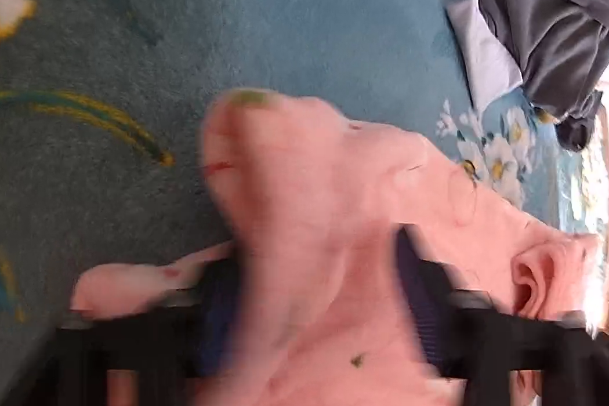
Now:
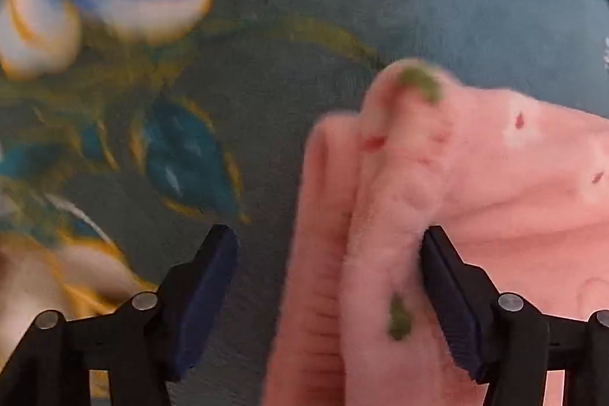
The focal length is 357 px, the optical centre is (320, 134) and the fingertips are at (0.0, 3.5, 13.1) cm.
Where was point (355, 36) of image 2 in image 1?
[130, 114]
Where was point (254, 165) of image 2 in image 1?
[24, 265]
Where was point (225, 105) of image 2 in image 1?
out of view
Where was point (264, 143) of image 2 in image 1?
[32, 242]
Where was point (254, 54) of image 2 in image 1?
[22, 135]
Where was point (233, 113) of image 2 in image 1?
[1, 206]
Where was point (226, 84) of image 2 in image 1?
out of view
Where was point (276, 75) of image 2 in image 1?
[43, 163]
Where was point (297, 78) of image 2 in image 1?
[63, 167]
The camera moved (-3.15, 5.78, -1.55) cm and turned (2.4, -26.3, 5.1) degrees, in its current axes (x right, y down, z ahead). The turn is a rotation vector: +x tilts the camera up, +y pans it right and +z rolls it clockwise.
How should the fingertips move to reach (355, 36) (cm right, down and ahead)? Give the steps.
In image 1: (130, 114)
Lens distortion: large, but it mostly cancels out here
Corrected for the turn = (130, 114) rotated by (-2.4, 26.3, -5.1) degrees = (309, 139)
Parallax in y = 139 - 36 = 103 px
Pixels from centre = 139 - 134 = 5 px
Depth = (focal length · move down - pixels from centre · move ahead) / parallax = (357 · 5.78 - 5 · (-1.55)) / 103 = (2063.46 - (-7.75)) / 103 = 2071.21 / 103 = 20.1 cm
Right of the camera ≈ 2.0 cm
Down from the camera ≈ -5.7 cm
From the fingertips = (right, down, depth) - fingertips = (2.0, -5.7, 20.1) - (0.0, 3.5, 13.1) = (2.0, -9.2, 7.0) cm
Would closing now pinch that exact spot? no
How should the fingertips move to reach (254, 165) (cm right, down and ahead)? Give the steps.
In image 1: (24, 265)
Lens distortion: too large to triangulate
Depth by eye ≈ 17.3 cm
Right of the camera = (x - centre x) · depth / focal length = (254 - 320) · 17.3 / 357 = -3.2 cm
Down from the camera = (y - centre y) · depth / focal length = (165 - 134) · 17.3 / 357 = 1.5 cm
From the fingertips = (right, down, depth) - fingertips = (-3.2, 1.5, 17.3) - (0.0, 3.5, 13.1) = (-3.2, -2.0, 4.2) cm
Would closing now pinch that exact spot? no
